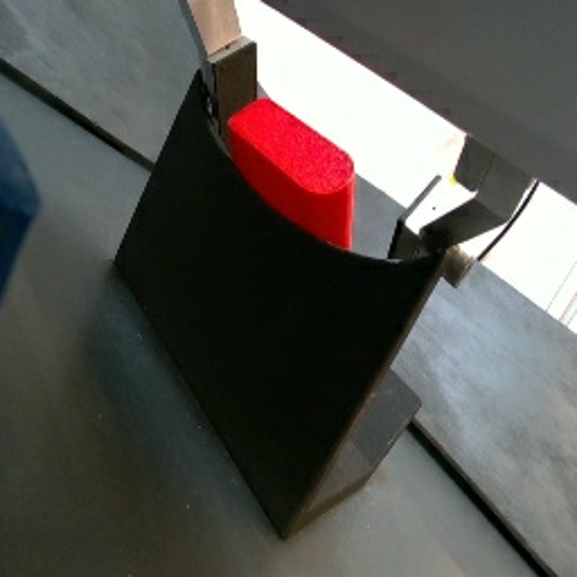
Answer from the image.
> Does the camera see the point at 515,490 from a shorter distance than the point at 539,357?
yes
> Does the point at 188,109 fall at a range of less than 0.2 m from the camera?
yes
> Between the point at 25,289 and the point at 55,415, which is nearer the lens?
the point at 55,415
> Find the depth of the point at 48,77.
Roughly 0.293 m.
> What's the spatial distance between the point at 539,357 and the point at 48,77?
Around 0.482 m, point to point.
